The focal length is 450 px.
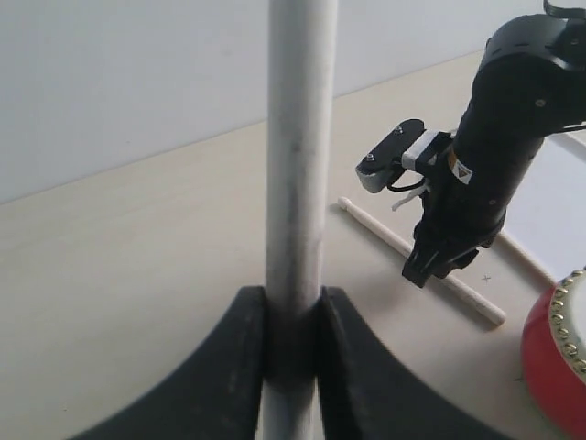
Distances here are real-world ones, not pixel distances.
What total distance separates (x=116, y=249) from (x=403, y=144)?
0.373 m

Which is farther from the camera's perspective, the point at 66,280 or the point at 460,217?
the point at 66,280

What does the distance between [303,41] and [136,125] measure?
0.599 metres

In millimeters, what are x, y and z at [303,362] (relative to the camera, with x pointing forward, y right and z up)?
(105, 3, -38)

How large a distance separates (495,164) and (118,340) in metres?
0.403

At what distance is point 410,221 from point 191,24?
0.365m

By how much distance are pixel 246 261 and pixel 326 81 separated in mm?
452

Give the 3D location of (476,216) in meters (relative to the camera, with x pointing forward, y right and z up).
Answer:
(0.371, 0.152, -0.014)

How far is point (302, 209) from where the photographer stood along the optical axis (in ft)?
0.317

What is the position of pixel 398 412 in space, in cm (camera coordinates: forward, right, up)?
(6.6, 1.5, -3.1)

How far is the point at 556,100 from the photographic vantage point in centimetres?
27.6

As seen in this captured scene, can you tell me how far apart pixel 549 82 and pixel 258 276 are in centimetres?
34.6

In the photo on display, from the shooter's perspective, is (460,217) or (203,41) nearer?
(460,217)

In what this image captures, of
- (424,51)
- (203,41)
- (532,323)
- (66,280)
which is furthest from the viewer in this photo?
(424,51)

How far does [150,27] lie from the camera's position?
1.817 ft

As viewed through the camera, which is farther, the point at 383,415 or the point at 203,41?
the point at 203,41

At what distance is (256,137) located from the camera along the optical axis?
0.685m

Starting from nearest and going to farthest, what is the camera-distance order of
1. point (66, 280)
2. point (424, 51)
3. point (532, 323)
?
point (532, 323), point (66, 280), point (424, 51)

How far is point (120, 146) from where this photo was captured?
0.653m

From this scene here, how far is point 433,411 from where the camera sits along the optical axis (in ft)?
0.217

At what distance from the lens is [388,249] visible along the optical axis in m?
0.517

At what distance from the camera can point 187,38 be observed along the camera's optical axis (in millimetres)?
580

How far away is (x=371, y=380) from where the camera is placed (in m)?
0.075
